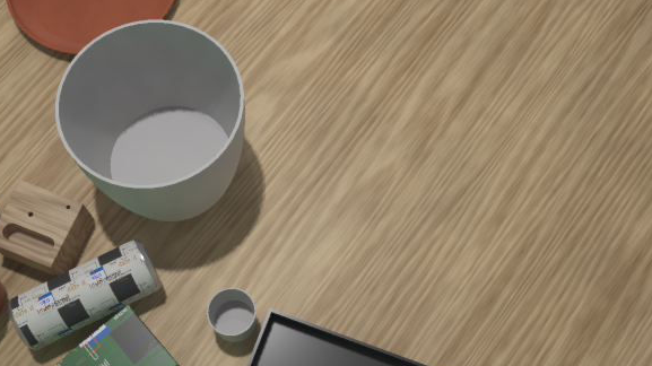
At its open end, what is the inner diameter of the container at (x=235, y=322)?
About 1.7 inches.

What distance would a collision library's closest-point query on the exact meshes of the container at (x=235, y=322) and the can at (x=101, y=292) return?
About 2.1 inches.

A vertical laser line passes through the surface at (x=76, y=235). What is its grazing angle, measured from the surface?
About 0°.

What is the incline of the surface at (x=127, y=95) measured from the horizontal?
About 79°.

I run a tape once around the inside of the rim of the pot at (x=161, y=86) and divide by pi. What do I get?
About 6.2 inches.

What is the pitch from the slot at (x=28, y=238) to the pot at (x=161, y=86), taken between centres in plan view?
About 6.2 inches.

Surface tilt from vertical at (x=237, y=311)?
About 90°.

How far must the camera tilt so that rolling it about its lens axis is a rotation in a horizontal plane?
About 23°.

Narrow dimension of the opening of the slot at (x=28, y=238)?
About 0.7 inches.

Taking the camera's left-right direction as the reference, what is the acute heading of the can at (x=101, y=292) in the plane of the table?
About 29°.

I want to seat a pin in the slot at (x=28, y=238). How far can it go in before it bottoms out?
About 0.6 inches.

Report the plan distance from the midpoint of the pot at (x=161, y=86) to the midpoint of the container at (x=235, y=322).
About 7.0 inches.

